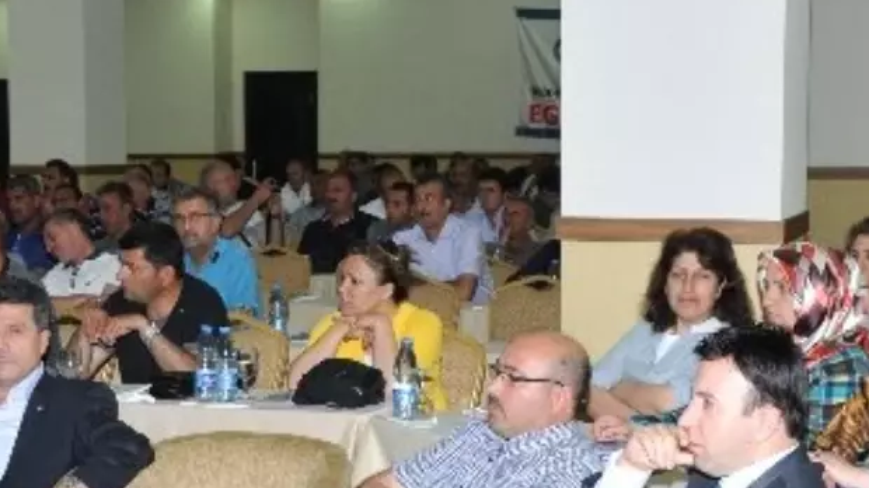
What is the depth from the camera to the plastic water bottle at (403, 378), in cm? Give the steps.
Edges: (404, 338), (406, 419)
Actual size parallel to the image plane ≈ 23.4 cm
Apparent size = √((406 − 404)² + (419 − 338)²) = 81 px
Focal length ≈ 1730 px
Distance = focal length × actual size / apparent size = 1730 × 23.4 / 81 = 499.8 cm
